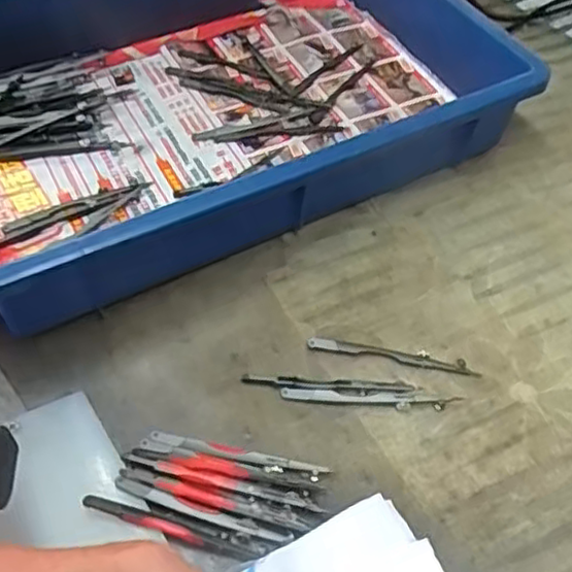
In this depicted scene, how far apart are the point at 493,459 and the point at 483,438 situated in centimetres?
1.3

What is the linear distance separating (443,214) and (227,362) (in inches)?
7.96

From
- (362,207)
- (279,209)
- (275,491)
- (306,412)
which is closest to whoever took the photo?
(275,491)

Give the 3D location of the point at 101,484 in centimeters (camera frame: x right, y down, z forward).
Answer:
(-9.7, 10.5, 36.7)

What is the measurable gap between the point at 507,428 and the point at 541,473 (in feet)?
0.10

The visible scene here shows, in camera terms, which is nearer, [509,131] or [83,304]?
[83,304]

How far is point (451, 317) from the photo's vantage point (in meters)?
0.46

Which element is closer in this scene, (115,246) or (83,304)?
(115,246)

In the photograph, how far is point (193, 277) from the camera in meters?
0.47

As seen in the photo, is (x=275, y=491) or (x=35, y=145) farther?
(x=35, y=145)

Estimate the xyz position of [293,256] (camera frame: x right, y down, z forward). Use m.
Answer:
(0.005, -0.021, 0.487)

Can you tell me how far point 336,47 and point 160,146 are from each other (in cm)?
19.6

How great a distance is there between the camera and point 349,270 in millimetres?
484

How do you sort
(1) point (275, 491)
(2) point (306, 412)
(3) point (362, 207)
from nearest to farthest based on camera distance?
(1) point (275, 491) → (2) point (306, 412) → (3) point (362, 207)

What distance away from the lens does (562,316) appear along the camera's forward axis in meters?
0.47

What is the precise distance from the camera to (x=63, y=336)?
1.463 ft

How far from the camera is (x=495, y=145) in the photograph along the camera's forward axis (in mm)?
563

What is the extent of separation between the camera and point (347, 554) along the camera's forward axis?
32.1 cm

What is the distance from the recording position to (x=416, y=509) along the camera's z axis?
0.38 m

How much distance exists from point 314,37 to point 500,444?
0.40m

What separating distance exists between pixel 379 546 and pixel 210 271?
0.23 metres

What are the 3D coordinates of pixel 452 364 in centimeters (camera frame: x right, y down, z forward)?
(10.6, 5.0, 43.8)

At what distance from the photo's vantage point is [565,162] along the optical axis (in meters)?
0.56
